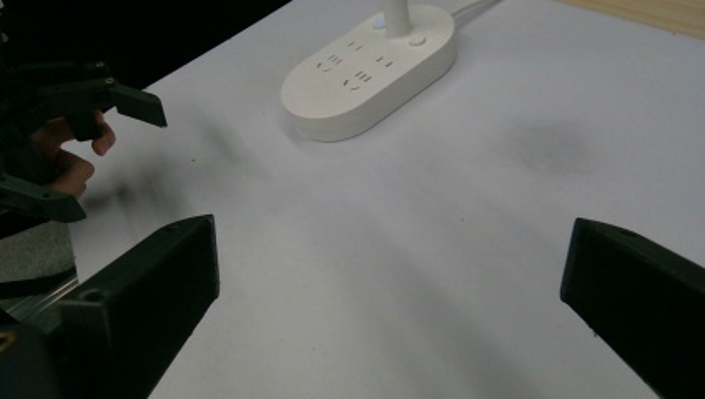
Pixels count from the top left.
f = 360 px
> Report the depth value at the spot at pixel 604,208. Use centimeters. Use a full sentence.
From the viewpoint of this photo, the spot at pixel 604,208 is 22.4 centimetres away.
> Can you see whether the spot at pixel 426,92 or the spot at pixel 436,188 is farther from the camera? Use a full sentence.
Between the spot at pixel 426,92 and the spot at pixel 436,188, the greater distance from the camera belongs to the spot at pixel 426,92.
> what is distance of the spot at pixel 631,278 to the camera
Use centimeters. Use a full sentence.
Looking through the camera, the spot at pixel 631,278 is about 7.3 centimetres away.
